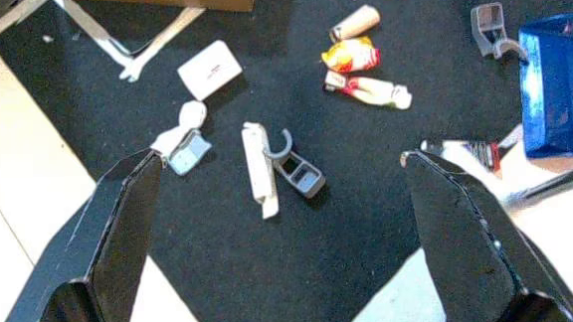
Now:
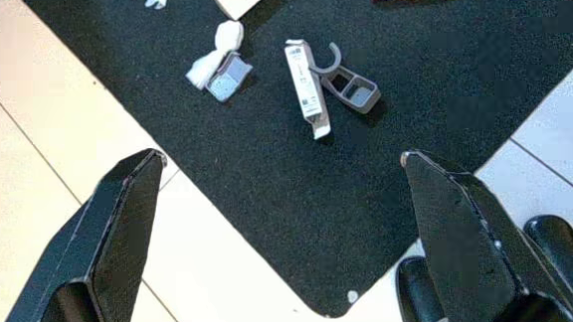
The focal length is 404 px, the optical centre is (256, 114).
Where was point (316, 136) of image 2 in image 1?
[265, 216]
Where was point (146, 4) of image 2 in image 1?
[120, 76]
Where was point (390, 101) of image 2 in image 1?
[334, 187]
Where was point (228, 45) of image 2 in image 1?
[191, 123]
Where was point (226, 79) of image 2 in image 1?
[187, 153]
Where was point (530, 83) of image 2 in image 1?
hidden
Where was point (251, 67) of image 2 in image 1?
[210, 145]
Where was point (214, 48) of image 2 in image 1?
[178, 124]
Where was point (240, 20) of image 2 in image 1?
[204, 101]
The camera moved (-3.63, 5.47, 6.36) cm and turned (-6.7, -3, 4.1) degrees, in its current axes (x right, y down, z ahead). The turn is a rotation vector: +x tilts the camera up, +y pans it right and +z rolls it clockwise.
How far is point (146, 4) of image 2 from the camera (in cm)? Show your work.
Same point in image 1: (120, 76)
Lens distortion: small
Corrected for the turn = (120, 76) rotated by (6.7, 3, -4.1) degrees = (137, 38)
Shift in y = 38 − 4 = 34 px
Pixels from centre = 38 − 114 = -76 px
Depth = (focal length × move down − pixels from centre × move ahead) / shift = (404 × 5.47 − (-76) × 6.36) / 34 = (2209.88 − (-483.36)) / 34 = 2693.24 / 34 = 79.2 cm
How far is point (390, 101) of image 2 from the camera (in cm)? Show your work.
Same point in image 1: (334, 187)
Lens distortion: small
Corrected for the turn = (334, 187) rotated by (6.7, 3, -4.1) degrees = (358, 133)
Shift in x = 358 − 390 = -32 px
Pixels from centre = 358 − 256 = 102 px
Depth = (focal length × move right − pixels from centre × move ahead) / shift = (404 × (-3.63) − 102 × 6.36) / (-32) = (-1466.52 − 648.72) / (-32) = -2115.24 / (-32) = 66.1 cm
